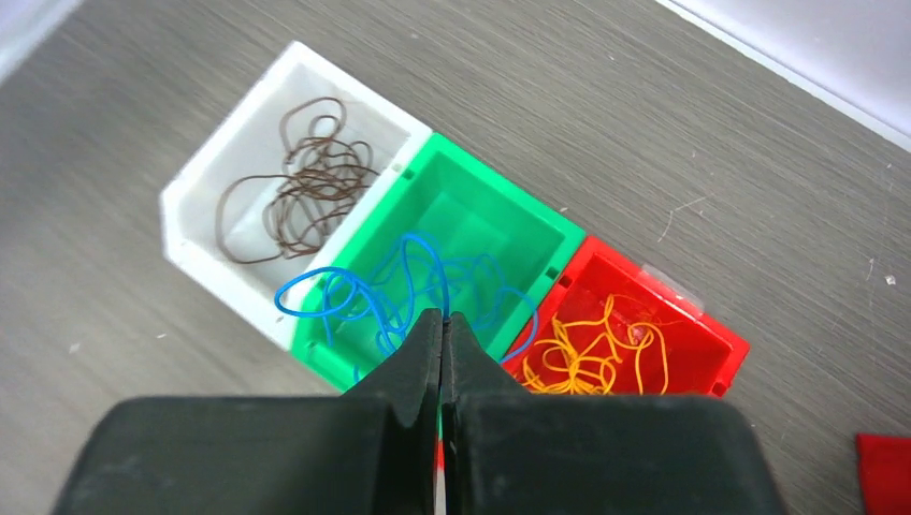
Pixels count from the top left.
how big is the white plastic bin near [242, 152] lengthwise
about 182 mm
